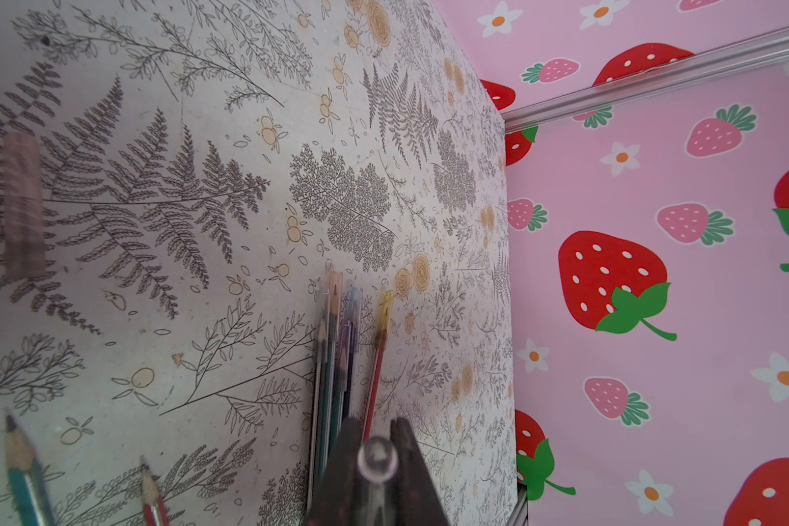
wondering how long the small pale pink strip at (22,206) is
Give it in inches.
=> I'd put the small pale pink strip at (22,206) at 1.9 inches.
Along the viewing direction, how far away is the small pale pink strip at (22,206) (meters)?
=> 0.117 meters or so.
